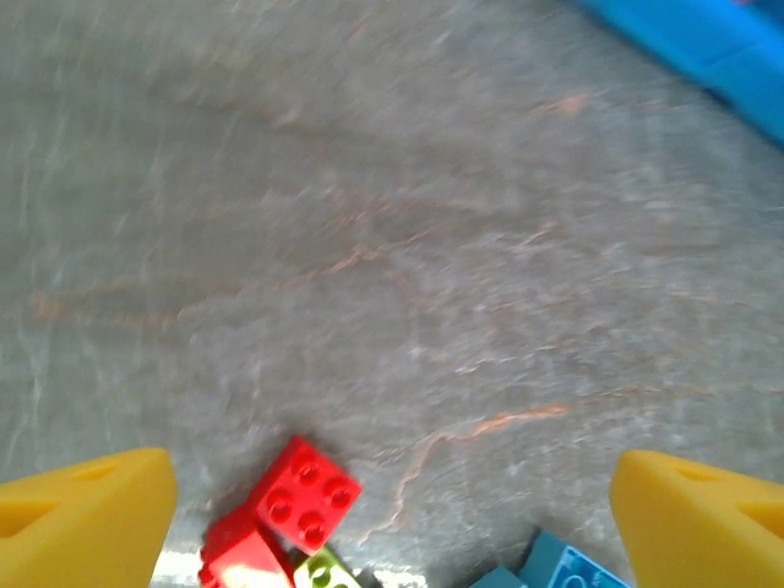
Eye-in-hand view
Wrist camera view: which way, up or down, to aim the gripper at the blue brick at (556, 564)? down
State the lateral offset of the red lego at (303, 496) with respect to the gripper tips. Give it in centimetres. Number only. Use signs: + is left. 3.4
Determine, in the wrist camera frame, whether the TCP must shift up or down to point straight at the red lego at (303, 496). down
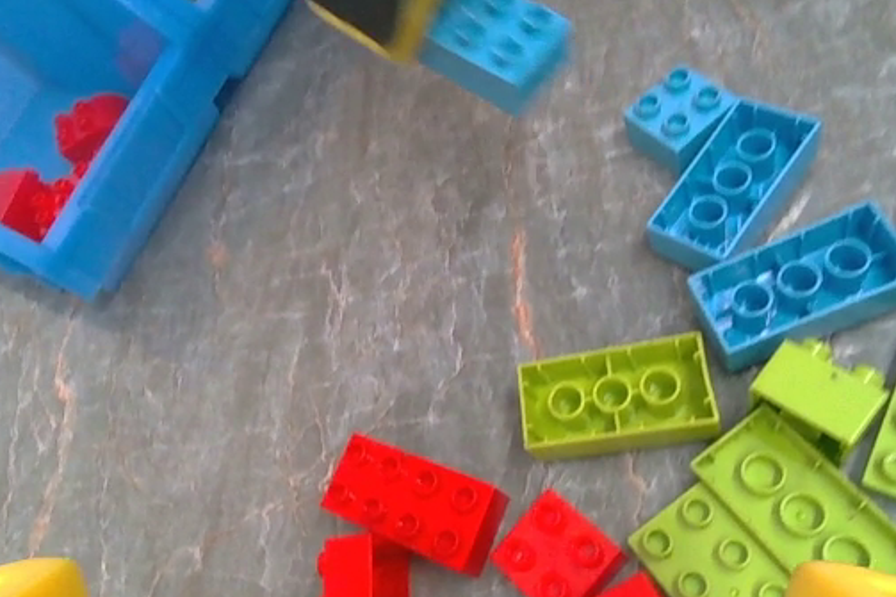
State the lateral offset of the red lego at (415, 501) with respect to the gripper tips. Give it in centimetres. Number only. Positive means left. 0.6
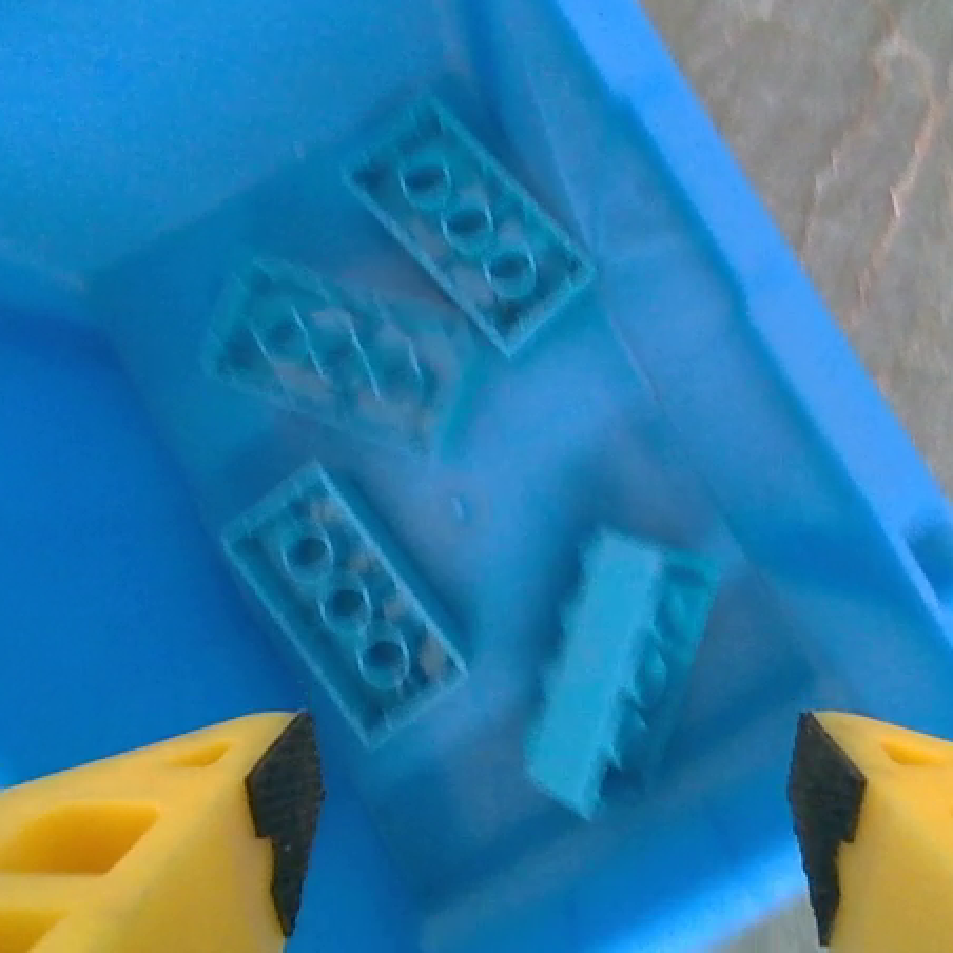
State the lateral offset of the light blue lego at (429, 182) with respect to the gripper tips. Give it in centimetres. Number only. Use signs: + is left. 3.3
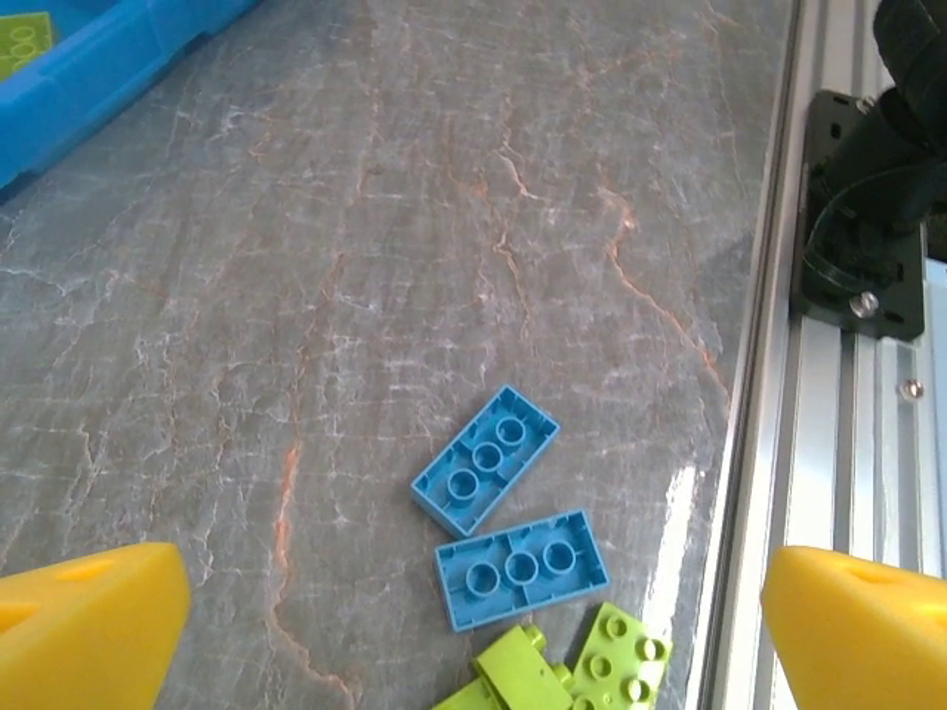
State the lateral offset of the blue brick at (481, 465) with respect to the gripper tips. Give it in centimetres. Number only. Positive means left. -0.3
